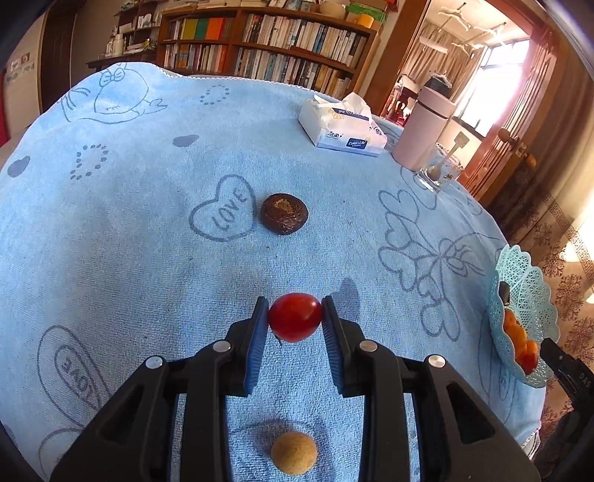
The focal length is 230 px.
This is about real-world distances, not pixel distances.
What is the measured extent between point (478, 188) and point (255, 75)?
4.494 feet

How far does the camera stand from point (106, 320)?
106mm

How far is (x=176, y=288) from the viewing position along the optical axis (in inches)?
5.42

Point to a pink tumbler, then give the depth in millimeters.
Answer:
[423,128], 305 millimeters

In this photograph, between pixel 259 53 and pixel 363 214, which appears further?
pixel 259 53

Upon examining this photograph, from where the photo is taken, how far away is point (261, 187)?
21.8 centimetres

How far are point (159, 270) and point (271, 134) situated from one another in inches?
9.23

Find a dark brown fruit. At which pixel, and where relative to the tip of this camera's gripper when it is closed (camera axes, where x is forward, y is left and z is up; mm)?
[283,214], offset (50, 8, 59)

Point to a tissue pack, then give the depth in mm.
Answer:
(343,128), 289 mm

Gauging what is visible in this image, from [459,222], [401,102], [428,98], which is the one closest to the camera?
[428,98]

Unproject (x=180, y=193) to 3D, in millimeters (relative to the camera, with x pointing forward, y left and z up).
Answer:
(184, 103, 46)

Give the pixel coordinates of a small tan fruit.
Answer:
[293,454]

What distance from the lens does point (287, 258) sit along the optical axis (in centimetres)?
17.9

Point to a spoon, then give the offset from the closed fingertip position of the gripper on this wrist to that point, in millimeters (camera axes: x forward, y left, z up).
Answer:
[438, 172], offset (206, -259, 165)

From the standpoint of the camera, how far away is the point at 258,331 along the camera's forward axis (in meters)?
0.093

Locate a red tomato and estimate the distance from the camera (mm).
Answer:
[294, 316], 113 mm

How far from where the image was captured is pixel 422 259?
0.225m

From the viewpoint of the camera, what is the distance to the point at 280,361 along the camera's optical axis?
0.427 ft

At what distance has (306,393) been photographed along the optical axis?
4.77 inches

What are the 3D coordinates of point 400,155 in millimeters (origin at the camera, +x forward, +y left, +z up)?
(368, -195, 166)

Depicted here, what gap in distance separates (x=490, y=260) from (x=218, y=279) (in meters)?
0.406

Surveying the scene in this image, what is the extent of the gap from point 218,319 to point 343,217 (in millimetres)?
154

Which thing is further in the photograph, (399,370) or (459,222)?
(459,222)
